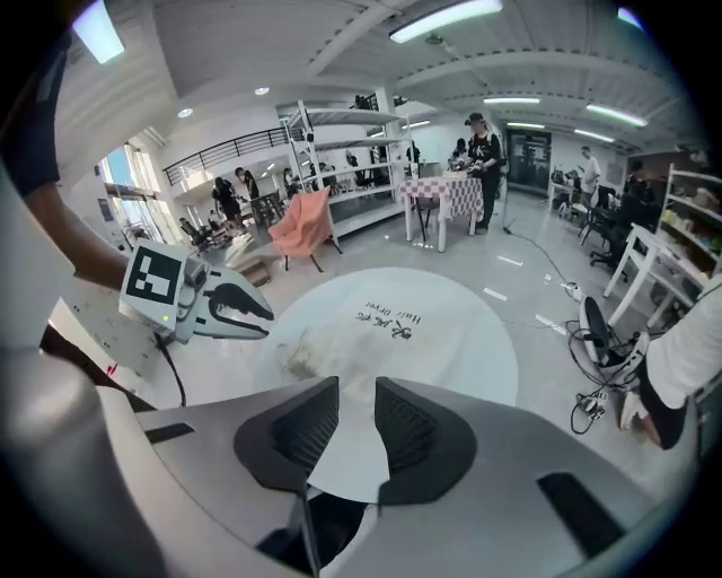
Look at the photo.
distance between point [461, 326] and the drawstrings at [297, 362]: 0.30 m
camera range to point [289, 300]: 1.57 m
depth separation the drawstrings at [297, 362] to point [426, 208]: 1.58 m
point [505, 255] range from camera: 1.50 m
